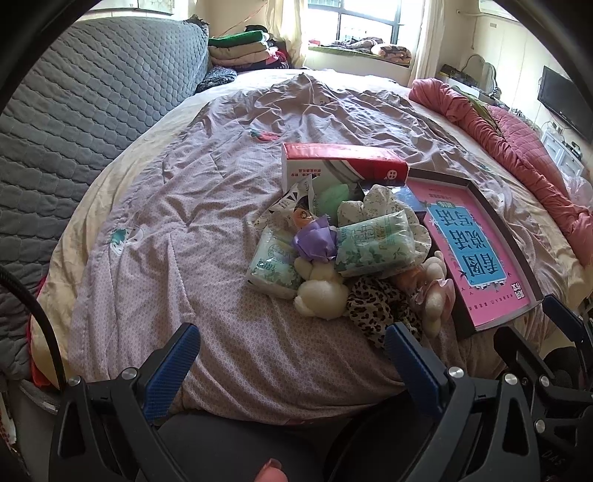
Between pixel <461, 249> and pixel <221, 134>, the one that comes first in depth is pixel <461, 249>.
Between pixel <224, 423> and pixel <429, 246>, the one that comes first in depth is pixel <224, 423>.
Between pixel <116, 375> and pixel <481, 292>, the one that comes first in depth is pixel <116, 375>.
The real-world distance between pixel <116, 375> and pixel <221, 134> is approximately 52.7 cm.
